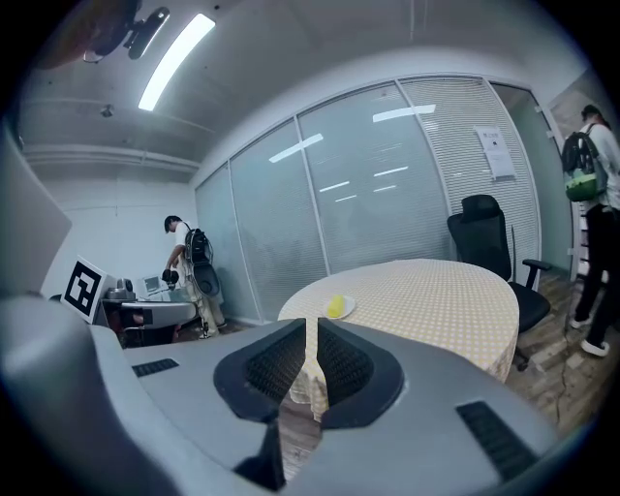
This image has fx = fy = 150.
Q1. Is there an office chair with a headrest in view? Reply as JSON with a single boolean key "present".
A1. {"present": true}

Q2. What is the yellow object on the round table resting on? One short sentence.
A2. The yellow object is on a white plate.

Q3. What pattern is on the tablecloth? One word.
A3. Checkered

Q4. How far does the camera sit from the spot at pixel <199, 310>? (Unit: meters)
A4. It's roughly 1.57 m from the lens.

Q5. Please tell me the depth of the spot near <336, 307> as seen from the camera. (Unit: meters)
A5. The depth is 0.49 m.

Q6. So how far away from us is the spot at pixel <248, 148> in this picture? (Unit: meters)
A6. It's 1.52 m away.

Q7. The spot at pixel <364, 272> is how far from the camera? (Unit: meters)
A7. Its depth is about 0.92 m.

